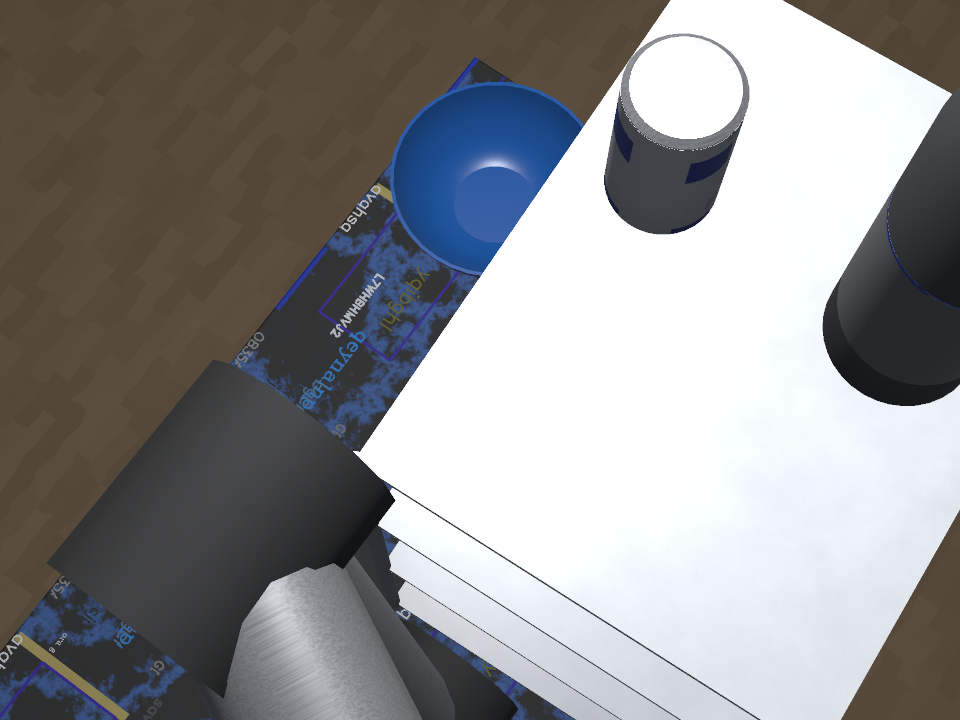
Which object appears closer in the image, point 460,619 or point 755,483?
point 755,483

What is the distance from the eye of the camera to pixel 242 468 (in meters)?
0.694

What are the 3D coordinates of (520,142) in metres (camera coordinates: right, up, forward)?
(0.036, 0.192, 1.460)

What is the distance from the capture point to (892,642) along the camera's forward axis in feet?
7.218

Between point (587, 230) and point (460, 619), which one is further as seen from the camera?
point (460, 619)

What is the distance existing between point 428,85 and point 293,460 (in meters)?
1.807

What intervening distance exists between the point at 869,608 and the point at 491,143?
692 millimetres

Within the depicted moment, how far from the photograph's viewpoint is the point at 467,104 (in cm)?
143.9

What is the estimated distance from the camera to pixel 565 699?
52.01 inches

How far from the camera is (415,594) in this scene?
134.6cm

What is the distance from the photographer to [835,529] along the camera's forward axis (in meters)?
0.898

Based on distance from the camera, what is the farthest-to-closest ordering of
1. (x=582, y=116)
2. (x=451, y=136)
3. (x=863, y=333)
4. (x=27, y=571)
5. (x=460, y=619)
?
(x=582, y=116)
(x=27, y=571)
(x=451, y=136)
(x=460, y=619)
(x=863, y=333)

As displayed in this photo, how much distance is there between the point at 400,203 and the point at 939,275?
714mm

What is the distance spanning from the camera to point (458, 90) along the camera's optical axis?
142.3 cm

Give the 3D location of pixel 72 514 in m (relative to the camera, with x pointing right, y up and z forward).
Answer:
(-0.554, -0.210, 2.249)

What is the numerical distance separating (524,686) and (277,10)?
1.441 metres

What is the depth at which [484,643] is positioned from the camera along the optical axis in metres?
1.334
